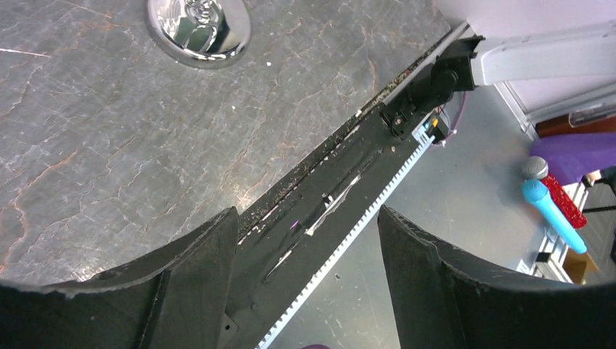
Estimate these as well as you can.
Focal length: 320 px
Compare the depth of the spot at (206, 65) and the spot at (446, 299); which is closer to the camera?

the spot at (446, 299)

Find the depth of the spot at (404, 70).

roughly 63.3 cm

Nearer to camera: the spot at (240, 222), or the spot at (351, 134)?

the spot at (240, 222)

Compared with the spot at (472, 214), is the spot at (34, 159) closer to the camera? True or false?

true

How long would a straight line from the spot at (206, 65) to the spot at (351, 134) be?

roughly 25.4 cm

